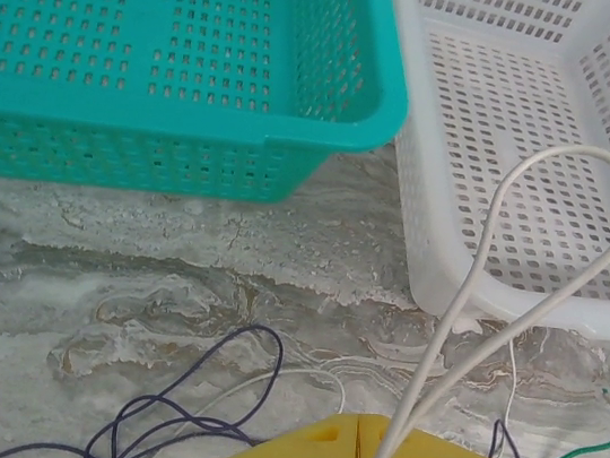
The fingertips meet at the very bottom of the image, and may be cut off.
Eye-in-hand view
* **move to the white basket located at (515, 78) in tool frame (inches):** 6 to the right, 2 up, 14 forward
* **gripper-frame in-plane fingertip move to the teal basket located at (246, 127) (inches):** 2 to the left, 2 up
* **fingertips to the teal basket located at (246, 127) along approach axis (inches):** 4
